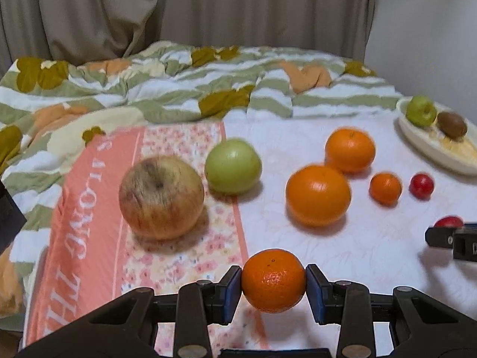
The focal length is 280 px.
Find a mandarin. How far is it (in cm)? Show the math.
Location: (317, 192)
Edge pixels: (285, 195), (351, 195)
Span in pixels = 351 - 285 = 66 px
Actual span ~ 5.8 cm
Depth = focal length * actual span / span in pixels = 280 * 5.8 / 66 = 24.6 cm
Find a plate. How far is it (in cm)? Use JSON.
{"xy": [431, 148], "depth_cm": 33.7}
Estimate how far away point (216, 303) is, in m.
0.106
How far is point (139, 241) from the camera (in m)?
0.227
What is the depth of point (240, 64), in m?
0.985
